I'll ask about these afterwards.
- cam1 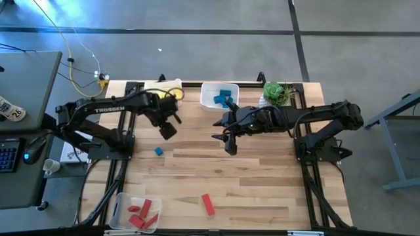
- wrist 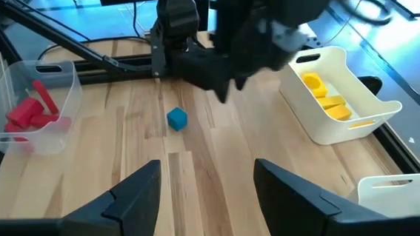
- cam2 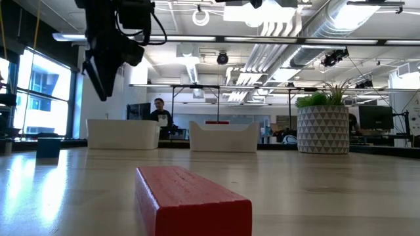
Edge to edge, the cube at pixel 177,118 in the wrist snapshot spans 4.3 cm.
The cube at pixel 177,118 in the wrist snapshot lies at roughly 47.4 cm from the camera.
